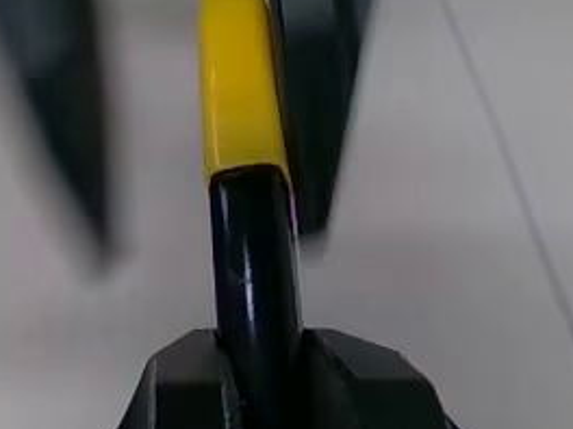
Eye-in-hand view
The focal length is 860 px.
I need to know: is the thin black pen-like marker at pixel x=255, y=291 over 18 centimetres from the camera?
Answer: nope
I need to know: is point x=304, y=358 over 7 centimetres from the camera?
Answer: yep
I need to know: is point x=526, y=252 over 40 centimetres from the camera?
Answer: nope
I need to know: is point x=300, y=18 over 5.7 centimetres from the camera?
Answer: yep
